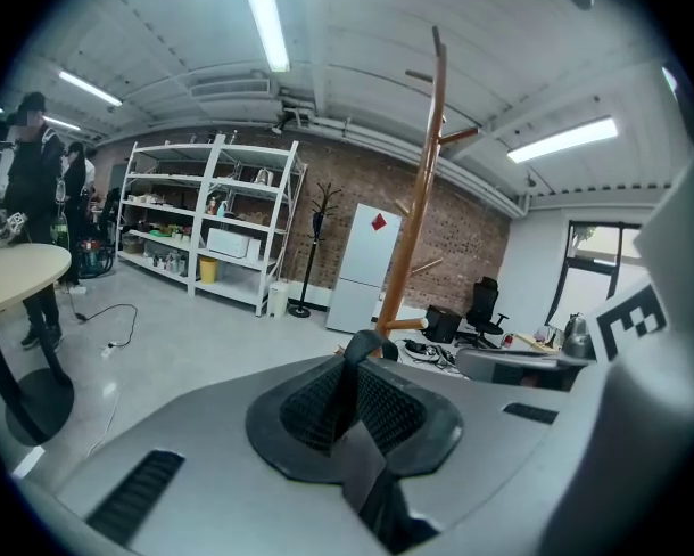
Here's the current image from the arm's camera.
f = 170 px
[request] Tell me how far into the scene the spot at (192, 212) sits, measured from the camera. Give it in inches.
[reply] 58
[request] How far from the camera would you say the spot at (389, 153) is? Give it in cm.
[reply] 199
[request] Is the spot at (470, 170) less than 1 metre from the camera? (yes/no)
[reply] no
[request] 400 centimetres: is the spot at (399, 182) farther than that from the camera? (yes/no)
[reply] no
